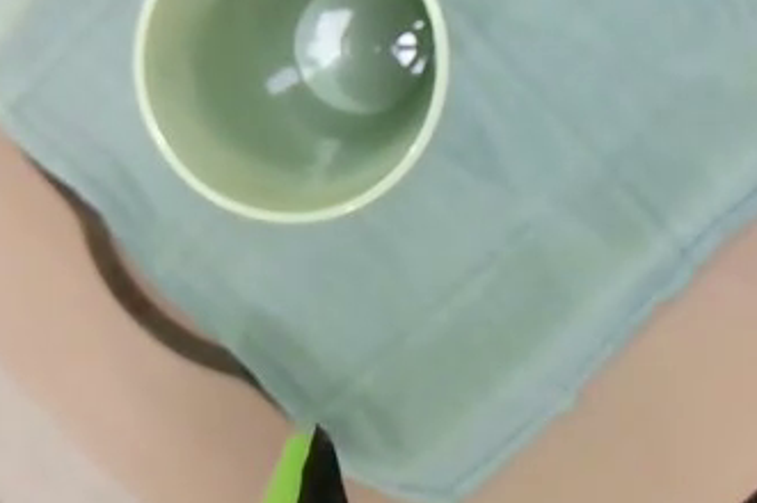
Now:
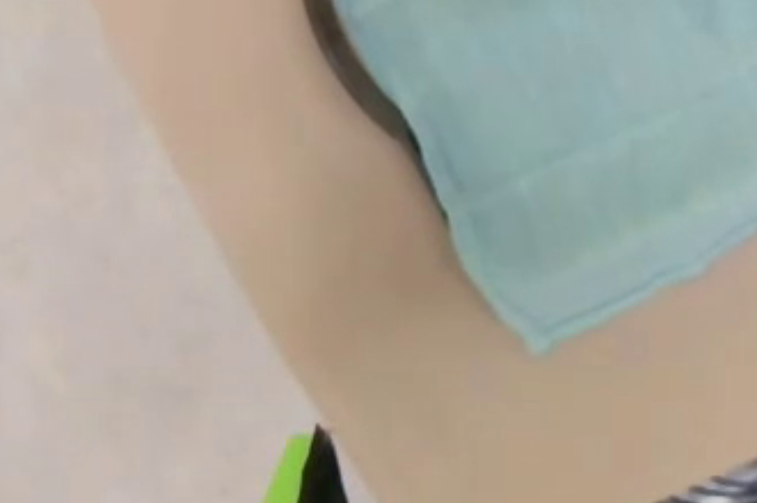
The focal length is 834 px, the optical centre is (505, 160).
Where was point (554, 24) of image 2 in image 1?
[340, 224]
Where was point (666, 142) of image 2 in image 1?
[487, 301]
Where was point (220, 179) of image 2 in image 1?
[112, 441]
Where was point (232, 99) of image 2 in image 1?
[93, 371]
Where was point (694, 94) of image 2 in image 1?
[499, 246]
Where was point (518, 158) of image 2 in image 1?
[353, 358]
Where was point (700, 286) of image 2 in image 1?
[579, 412]
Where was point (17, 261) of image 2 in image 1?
[40, 469]
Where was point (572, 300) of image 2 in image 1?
[456, 464]
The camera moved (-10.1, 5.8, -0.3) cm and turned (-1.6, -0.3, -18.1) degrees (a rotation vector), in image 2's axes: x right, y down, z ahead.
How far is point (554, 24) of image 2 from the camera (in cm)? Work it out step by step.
Same point in image 1: (340, 224)
Lens distortion: small
With the camera's turn undone = (340, 224) rotated by (1.6, 0.3, 18.1) degrees = (337, 147)
Parallax in x = 337 - 554 = -217 px
Pixels from centre = 337 - 505 = -168 px
Depth = (focal length * move right - pixels from centre * move ahead) / parallax = (834 * (-10.1) - (-168) * (-0.3)) / (-217) = (-8423.4 - 50.4) / (-217) = -8473.8 / (-217) = 39.0 cm
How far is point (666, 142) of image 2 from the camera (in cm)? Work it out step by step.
Same point in image 1: (487, 301)
Lens distortion: small
With the camera's turn undone = (487, 301) rotated by (1.6, 0.3, 18.1) degrees = (452, 266)
Parallax in x = 452 - 666 = -214 px
Pixels from centre = 452 - 505 = -53 px
Depth = (focal length * move right - pixels from centre * move ahead) / parallax = (834 * (-10.1) - (-53) * (-0.3)) / (-214) = (-8423.4 - 15.9) / (-214) = -8439.3 / (-214) = 39.4 cm
